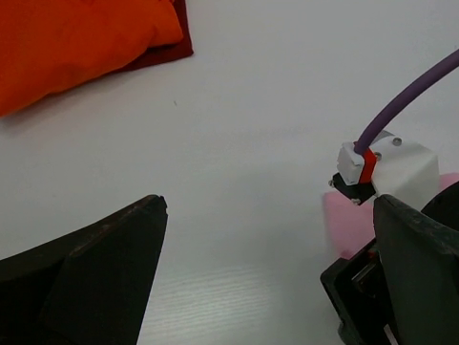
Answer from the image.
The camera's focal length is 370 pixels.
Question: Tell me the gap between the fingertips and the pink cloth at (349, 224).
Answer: about 24.0 cm

